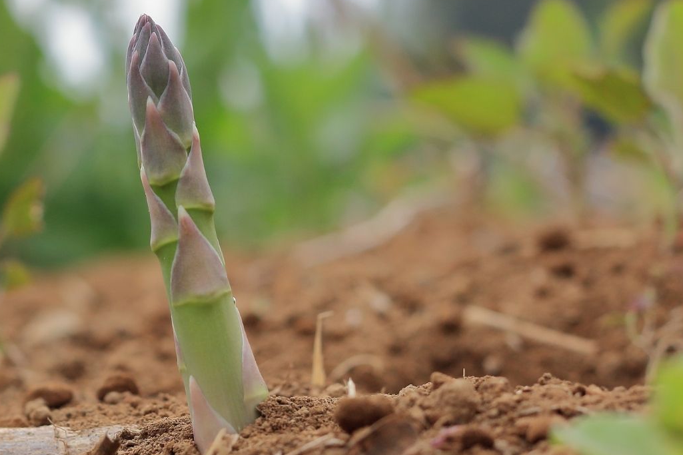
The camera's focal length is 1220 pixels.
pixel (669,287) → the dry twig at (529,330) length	2.5 inches
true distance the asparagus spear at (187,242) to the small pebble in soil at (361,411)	2.9 inches
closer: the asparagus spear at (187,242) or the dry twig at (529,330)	the asparagus spear
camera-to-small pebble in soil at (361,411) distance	14.2 inches
